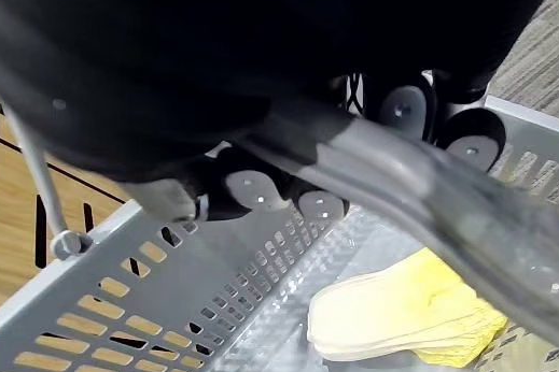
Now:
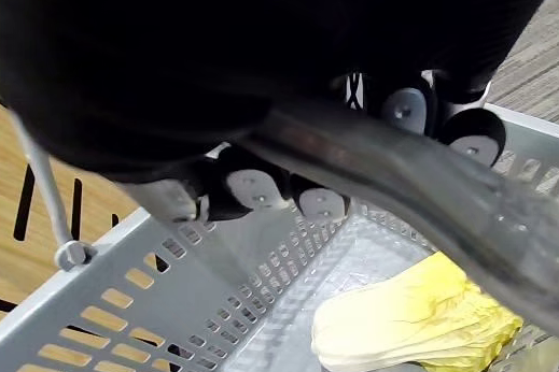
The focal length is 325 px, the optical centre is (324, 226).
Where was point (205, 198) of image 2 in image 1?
on the gripper
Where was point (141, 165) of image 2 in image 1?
on the gripper
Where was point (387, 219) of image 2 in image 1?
hidden
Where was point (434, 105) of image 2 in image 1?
on the gripper
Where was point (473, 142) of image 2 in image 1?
on the gripper
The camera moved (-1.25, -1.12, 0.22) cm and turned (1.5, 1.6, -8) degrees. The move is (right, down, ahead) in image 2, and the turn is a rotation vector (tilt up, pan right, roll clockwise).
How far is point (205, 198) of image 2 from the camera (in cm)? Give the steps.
Same point in image 1: it moves with the camera, so can't triangulate
Depth ≈ 9.6 cm
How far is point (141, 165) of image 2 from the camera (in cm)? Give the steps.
Same point in image 1: it moves with the camera, so can't triangulate
Depth ≈ 6.8 cm
